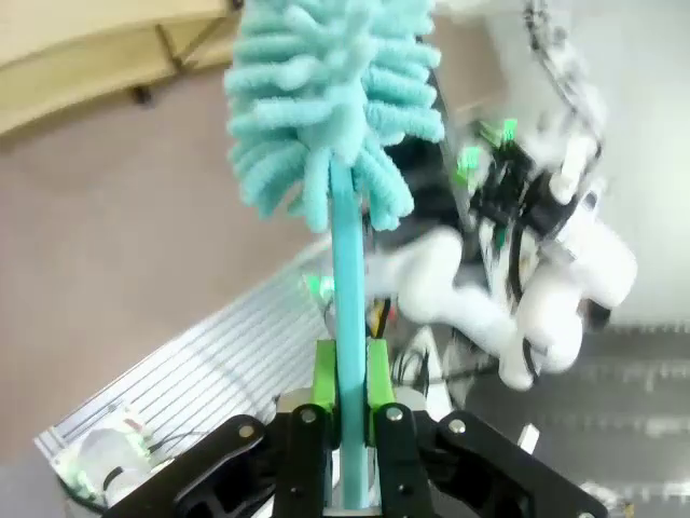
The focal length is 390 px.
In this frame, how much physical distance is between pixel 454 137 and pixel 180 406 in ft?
5.59

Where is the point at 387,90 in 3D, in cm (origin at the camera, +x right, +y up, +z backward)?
(1.3, 5.6, -11.7)

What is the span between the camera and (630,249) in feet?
9.49

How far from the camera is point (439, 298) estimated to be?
90.3 centimetres

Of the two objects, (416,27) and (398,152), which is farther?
(398,152)

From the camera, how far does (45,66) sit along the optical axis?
36.6 centimetres

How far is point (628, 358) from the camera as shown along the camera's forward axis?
2.81 meters

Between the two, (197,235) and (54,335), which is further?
(197,235)

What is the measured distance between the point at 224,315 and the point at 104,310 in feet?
1.20

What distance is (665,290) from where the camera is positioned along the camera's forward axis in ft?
9.14

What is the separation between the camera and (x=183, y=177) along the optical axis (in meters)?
0.70

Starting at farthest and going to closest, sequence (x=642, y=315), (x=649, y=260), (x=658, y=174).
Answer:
1. (x=642, y=315)
2. (x=649, y=260)
3. (x=658, y=174)

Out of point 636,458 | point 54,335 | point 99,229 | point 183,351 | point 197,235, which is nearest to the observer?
point 54,335

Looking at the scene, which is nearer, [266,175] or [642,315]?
[266,175]

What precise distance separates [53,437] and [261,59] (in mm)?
854

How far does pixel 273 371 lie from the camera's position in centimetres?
102.1

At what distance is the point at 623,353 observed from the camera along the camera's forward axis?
9.475 feet

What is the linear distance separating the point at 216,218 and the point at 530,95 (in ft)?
9.84

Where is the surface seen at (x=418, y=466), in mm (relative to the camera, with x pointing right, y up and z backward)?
(18, -49, -86)

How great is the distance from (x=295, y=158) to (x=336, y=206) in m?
0.02

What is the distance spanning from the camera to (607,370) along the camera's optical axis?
283.4cm

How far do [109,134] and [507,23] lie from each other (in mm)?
3110

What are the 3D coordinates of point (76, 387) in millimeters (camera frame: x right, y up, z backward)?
(-459, -208, -530)
